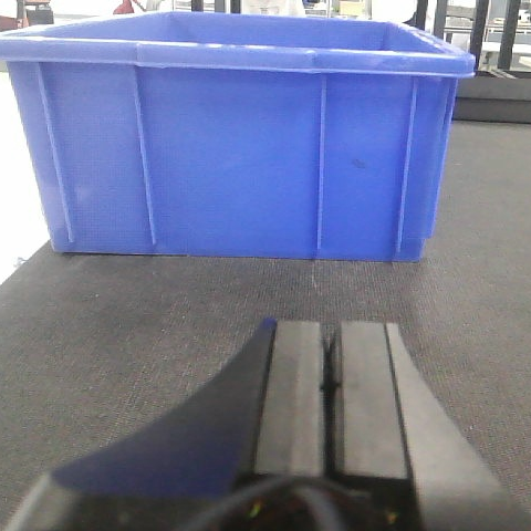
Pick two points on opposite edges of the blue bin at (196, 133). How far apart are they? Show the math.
Physical size ≈ 32.2 cm
Opposite edges: (24, 129), (447, 139)
Size in the image = √((447 − 24)² + (139 − 129)²) = 423 px
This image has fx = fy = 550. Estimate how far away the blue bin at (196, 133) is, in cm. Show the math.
Distance from the camera = focal length × physical size / size in the image = 550 × 32.2 / 423 = 41.9 cm
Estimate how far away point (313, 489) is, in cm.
6.6
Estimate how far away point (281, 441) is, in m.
0.074
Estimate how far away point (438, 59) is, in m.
0.387
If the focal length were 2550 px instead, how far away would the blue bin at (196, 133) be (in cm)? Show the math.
Distance from the camera = focal length × physical size / size in the image = 2550 × 32.2 / 423 = 194.1 cm
